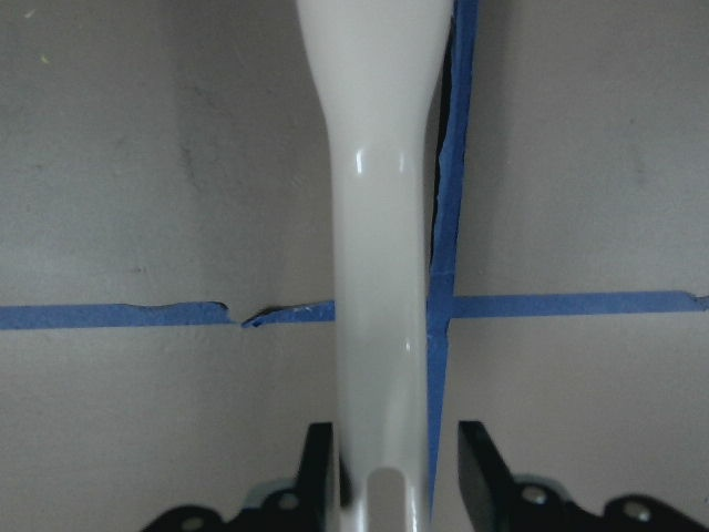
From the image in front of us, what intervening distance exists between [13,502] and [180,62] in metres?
0.207

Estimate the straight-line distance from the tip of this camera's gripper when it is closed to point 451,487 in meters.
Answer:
0.100

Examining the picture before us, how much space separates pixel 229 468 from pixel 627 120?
8.41 inches

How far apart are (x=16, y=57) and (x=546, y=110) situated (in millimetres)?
174

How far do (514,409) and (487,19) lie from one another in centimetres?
15.8

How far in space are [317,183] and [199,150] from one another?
4.1 cm

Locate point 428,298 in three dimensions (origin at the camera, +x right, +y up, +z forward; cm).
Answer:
(2.8, -1.2, 20.2)

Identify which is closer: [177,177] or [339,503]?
[339,503]

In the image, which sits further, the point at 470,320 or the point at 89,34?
the point at 470,320

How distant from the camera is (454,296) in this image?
0.203 m

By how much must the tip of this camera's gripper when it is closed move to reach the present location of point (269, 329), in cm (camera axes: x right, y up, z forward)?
(-4.6, 3.3, 4.4)

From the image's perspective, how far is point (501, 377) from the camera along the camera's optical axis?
220 millimetres

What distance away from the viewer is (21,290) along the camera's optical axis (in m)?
0.190

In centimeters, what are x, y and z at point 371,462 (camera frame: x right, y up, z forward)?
(0.4, -5.0, 13.1)

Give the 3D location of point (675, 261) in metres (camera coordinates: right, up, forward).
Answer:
(0.127, 0.003, 0.204)

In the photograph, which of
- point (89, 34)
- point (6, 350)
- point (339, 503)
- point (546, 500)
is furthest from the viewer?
point (6, 350)

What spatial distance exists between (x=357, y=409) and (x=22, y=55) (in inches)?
5.89

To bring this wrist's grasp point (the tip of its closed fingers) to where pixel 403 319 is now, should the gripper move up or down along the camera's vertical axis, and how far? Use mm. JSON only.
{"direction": "up", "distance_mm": 45}

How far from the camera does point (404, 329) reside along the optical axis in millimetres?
127

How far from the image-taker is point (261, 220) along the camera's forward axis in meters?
0.186

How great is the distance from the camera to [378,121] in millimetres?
119

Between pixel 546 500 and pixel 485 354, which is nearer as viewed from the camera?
pixel 546 500

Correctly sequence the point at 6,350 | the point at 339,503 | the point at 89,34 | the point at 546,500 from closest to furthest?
the point at 546,500 < the point at 339,503 < the point at 89,34 < the point at 6,350

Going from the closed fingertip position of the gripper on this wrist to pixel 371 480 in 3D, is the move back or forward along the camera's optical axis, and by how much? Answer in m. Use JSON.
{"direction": "back", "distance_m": 0.028}

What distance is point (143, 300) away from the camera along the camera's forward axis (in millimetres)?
195

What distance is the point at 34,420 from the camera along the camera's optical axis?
21.3cm

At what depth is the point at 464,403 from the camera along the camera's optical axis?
0.736ft
